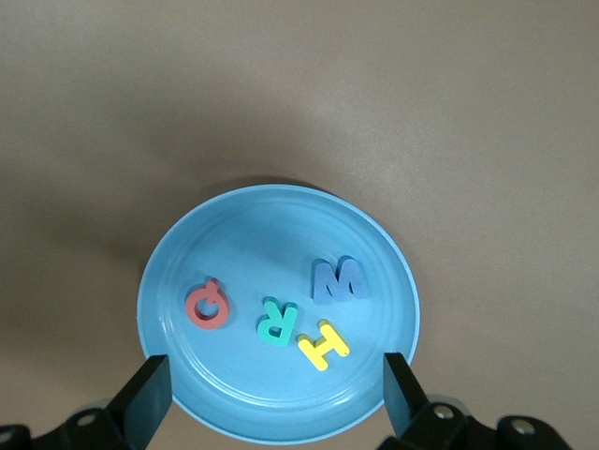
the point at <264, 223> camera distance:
25.0 cm
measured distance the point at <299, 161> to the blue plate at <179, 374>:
17.9 cm
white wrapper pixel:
not in the image
